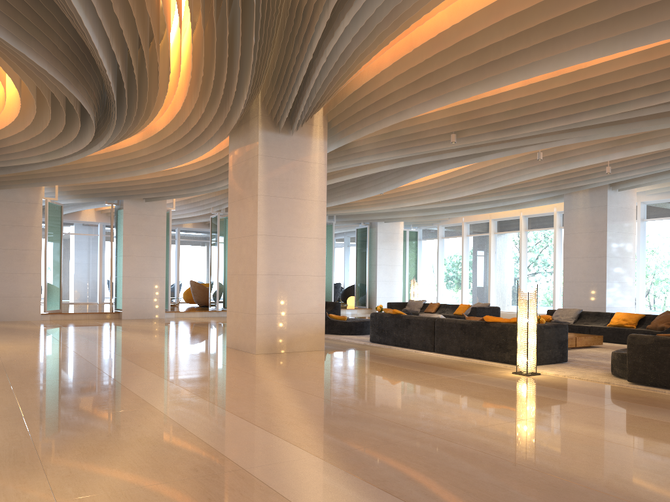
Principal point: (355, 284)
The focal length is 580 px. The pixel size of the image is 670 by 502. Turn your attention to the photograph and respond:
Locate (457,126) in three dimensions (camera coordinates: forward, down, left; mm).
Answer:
(9533, -2598, -1685)

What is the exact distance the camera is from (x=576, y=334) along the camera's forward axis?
10.8 m

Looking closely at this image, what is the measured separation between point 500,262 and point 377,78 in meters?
13.6

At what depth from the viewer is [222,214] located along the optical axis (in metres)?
19.3

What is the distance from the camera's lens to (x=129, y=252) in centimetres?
1717

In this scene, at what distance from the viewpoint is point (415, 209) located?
776 inches

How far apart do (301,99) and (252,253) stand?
8.48ft

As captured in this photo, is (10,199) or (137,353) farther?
(10,199)

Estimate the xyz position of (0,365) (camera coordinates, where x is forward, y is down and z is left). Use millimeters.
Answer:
(7596, 1056, 4636)

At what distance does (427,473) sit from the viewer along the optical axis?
11.3 feet

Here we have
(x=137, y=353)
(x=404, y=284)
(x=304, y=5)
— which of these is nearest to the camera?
(x=304, y=5)

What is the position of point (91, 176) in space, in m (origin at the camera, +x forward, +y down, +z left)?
(13.77, -2.56, 6.26)

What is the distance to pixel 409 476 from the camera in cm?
338

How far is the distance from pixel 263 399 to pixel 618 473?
3.22m

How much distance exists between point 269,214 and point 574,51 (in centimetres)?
494

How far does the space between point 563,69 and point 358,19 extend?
3.36 meters

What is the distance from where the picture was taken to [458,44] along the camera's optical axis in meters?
6.72

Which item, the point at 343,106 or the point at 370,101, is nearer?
the point at 370,101

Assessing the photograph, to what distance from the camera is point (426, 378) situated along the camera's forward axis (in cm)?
697

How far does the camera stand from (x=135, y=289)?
17254 millimetres

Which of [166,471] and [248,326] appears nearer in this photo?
[166,471]

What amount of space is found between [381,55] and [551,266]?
12813 mm

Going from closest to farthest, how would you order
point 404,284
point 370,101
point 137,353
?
point 370,101 → point 137,353 → point 404,284
